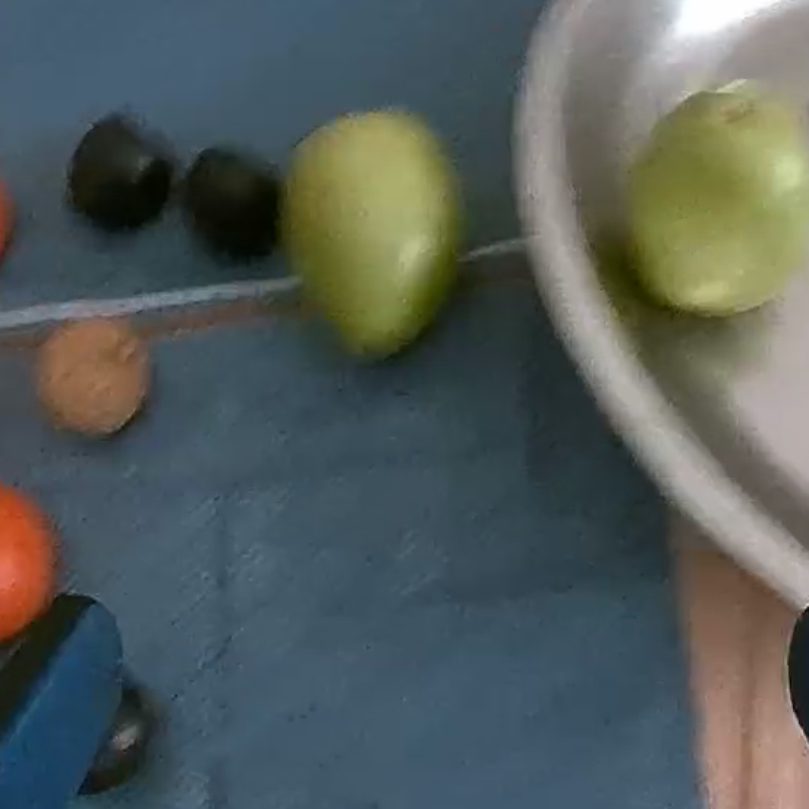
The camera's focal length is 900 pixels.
If you removed whichever of the green fruit located at (721, 200) or the green mango is further right in the image, which would remain?
the green mango
If the green mango rolls and bumps the green fruit located at (721, 200), does the green fruit located at (721, 200) get pushed left or right as the camera sees it?
right
